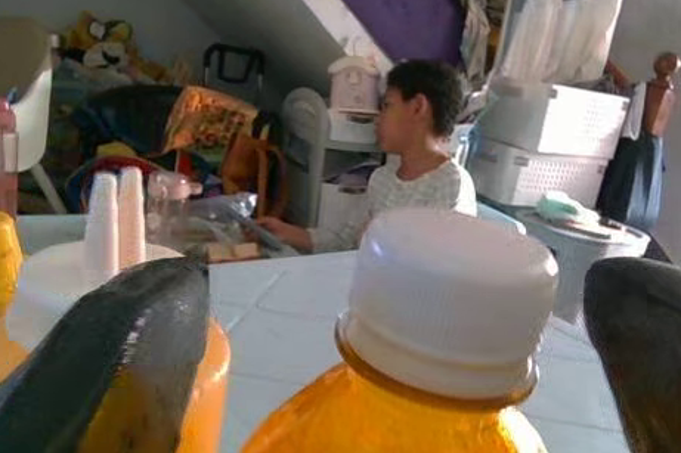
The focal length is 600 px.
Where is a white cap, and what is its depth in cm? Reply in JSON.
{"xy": [446, 316], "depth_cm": 7.7}
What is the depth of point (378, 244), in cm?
8.1
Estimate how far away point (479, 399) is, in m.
0.08
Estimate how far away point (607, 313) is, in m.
0.09
